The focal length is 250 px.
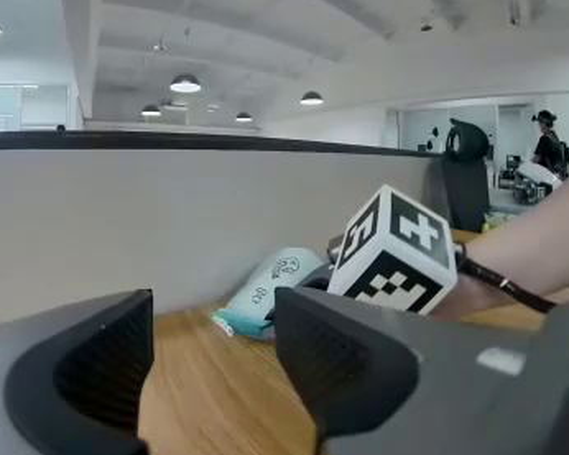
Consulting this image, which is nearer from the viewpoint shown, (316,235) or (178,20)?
(316,235)

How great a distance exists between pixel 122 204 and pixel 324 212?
1.280ft

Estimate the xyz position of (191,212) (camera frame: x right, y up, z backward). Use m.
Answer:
(-0.131, 0.018, -0.337)

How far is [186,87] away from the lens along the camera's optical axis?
3383 millimetres

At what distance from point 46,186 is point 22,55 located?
534.3cm

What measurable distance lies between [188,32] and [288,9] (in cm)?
198.7

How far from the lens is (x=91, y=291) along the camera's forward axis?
26.9 centimetres

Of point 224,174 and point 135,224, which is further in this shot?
point 224,174

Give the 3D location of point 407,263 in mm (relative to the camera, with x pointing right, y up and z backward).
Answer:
(77, -24, -159)

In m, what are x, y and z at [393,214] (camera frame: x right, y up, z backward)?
(0.078, 0.007, -0.180)

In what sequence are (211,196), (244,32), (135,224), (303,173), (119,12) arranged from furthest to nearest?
(244,32)
(119,12)
(303,173)
(211,196)
(135,224)

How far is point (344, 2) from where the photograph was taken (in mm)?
3304

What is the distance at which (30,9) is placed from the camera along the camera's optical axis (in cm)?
153.3

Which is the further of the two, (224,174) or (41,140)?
(224,174)

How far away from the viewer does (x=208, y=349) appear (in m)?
0.295

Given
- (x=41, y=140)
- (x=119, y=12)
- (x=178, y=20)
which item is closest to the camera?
(x=41, y=140)

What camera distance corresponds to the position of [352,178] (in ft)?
1.907

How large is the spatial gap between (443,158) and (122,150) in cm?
106.9

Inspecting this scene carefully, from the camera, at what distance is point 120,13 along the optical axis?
253.2cm

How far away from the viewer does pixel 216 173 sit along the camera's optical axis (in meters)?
0.346

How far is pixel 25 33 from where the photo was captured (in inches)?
74.49

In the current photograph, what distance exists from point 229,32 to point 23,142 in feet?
17.208

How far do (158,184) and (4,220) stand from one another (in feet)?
0.668
